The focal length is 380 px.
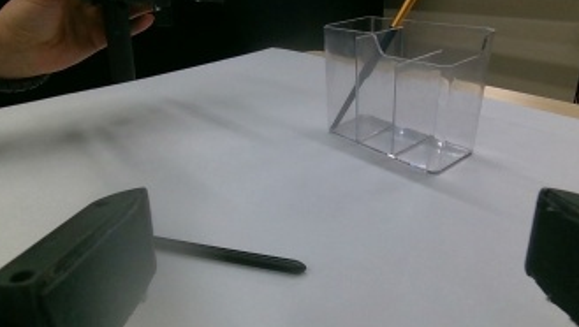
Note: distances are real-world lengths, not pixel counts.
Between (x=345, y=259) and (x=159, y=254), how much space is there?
0.379 feet

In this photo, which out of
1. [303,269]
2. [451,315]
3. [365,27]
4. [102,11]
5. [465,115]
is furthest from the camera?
[102,11]

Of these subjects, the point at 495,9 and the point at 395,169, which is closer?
the point at 395,169

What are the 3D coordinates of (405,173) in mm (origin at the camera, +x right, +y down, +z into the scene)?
(93, 8, 301)

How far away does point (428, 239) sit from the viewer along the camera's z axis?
9.04 inches

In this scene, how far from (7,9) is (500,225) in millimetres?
439

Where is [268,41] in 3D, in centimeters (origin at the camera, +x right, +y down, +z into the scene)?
(-6.1, -36.2, 114.9)

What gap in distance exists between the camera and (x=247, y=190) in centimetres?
29.8

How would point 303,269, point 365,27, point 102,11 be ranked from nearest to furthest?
1. point 303,269
2. point 365,27
3. point 102,11

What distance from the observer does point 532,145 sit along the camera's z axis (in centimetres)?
32.3

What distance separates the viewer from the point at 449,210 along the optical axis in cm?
25.4

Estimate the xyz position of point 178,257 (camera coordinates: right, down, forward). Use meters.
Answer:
(-0.068, 0.058, 0.236)

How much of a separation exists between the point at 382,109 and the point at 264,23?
898 mm

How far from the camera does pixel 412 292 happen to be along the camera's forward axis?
0.194m

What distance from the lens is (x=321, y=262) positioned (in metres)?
0.221

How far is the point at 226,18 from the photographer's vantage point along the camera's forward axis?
3.390ft

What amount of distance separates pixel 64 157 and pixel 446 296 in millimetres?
359

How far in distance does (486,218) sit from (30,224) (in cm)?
31.7

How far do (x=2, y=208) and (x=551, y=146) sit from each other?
1.475 ft

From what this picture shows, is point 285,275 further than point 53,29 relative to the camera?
No

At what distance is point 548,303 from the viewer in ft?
0.592

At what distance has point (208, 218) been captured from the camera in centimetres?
26.9

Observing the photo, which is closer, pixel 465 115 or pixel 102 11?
pixel 465 115
